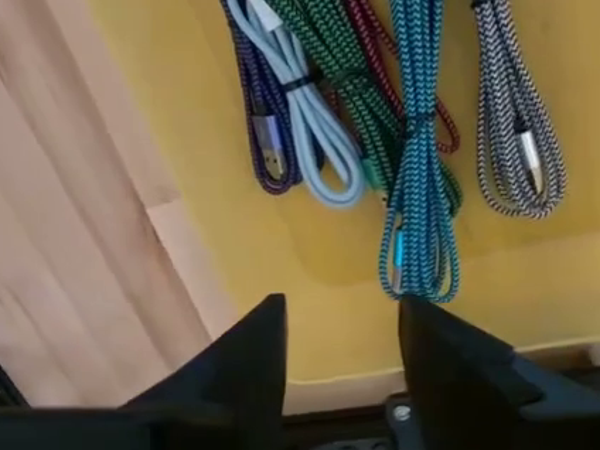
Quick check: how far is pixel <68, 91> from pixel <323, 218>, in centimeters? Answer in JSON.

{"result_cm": 15.1}

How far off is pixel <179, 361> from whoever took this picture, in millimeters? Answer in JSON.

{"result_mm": 302}

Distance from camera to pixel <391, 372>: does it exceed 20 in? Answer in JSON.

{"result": false}

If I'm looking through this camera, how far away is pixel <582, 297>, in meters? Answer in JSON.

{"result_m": 0.225}

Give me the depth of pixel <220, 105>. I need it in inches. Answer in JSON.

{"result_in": 9.0}

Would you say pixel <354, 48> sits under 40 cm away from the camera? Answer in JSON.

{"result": true}

